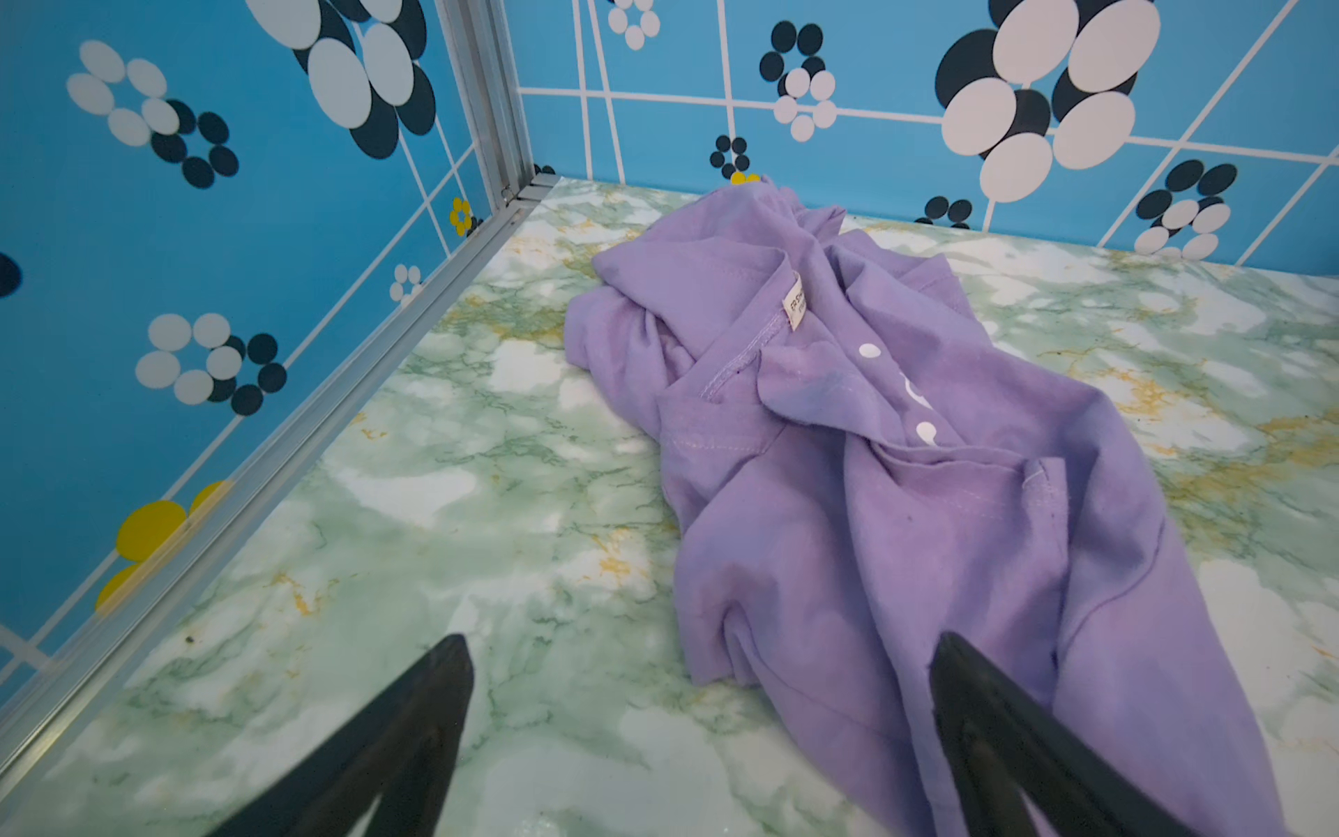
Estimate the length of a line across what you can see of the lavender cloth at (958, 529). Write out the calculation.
Real size ≈ 19.1 cm
Endpoints: (682, 643), (1142, 454)
Size in the image = √((1142 − 682)² + (643 − 454)²) = 497 px
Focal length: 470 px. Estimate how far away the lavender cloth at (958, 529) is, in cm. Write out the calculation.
Distance from the camera = focal length × real size / size in the image = 470 × 19.1 / 497 = 18.1 cm
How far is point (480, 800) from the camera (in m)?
0.15
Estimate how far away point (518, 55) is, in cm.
42.8
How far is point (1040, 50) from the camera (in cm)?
36.8
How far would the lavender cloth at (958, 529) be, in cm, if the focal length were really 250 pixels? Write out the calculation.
Distance from the camera = focal length × real size / size in the image = 250 × 19.1 / 497 = 9.6 cm
